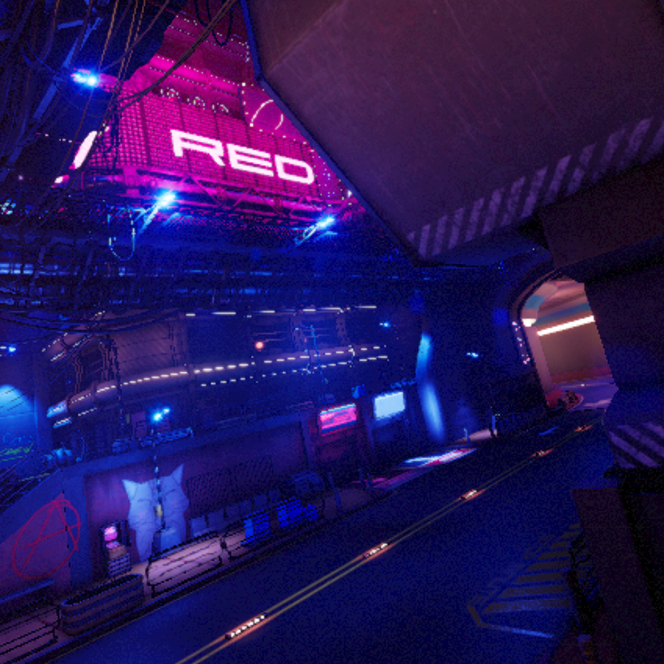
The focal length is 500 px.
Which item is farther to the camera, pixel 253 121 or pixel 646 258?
pixel 253 121

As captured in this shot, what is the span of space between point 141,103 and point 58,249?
19872mm

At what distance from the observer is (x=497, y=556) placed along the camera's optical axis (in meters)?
14.3

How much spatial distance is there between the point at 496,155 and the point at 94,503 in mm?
21931

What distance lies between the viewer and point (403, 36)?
7.37m

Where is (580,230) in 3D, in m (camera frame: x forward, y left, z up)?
(8.24, -4.30, 1.77)

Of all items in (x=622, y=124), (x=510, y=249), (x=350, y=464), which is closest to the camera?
(x=622, y=124)

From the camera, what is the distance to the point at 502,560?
1399cm

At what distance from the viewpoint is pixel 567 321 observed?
240ft

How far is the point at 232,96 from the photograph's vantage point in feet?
133

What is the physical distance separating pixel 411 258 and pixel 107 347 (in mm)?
27713

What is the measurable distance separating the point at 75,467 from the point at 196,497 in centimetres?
565

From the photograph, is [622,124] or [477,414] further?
[477,414]

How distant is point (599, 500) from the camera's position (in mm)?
7944

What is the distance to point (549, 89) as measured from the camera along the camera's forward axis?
716cm

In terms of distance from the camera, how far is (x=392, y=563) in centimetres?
1591

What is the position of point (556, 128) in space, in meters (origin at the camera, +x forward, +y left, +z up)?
(7.54, -3.63, 3.28)

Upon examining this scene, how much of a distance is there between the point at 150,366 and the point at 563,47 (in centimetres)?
3020

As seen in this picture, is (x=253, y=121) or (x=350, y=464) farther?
(x=253, y=121)

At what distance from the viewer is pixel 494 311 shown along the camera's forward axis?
4051cm

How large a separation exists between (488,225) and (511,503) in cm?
1326

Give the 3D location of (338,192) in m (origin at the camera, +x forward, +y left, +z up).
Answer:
(45.20, -0.67, 13.02)

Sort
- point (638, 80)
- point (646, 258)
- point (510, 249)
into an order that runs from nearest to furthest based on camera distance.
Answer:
point (638, 80) → point (646, 258) → point (510, 249)
